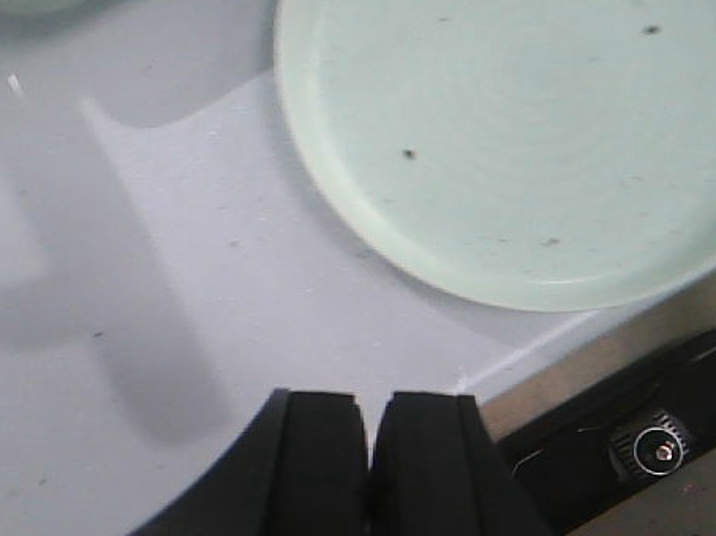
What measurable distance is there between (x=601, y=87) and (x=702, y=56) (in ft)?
0.121

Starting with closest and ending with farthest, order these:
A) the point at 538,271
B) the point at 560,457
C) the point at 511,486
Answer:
the point at 511,486 < the point at 538,271 < the point at 560,457

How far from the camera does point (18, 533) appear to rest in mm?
298

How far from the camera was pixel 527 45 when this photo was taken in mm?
288

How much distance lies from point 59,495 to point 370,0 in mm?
222

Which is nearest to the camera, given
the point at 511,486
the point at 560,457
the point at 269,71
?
the point at 511,486

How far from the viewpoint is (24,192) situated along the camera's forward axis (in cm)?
31.3

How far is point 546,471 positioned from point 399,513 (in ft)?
2.940

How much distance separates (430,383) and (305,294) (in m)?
0.057

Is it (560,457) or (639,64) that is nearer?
(639,64)

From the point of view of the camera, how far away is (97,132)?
312 mm

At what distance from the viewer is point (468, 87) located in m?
0.289

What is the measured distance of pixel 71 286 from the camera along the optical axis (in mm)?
306

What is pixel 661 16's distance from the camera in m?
0.283

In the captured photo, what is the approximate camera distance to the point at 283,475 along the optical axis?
9.3 centimetres

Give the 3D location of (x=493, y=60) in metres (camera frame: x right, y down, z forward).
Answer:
(0.051, -0.077, 0.289)

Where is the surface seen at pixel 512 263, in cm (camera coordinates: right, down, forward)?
(5.6, -0.2, 27.9)

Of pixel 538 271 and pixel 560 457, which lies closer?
pixel 538 271

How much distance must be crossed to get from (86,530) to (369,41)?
0.698ft

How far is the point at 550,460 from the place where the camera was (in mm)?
932

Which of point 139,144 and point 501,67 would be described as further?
point 139,144

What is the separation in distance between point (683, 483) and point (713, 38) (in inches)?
25.04

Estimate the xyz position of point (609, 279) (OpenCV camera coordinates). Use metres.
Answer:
(0.089, 0.004, 0.272)
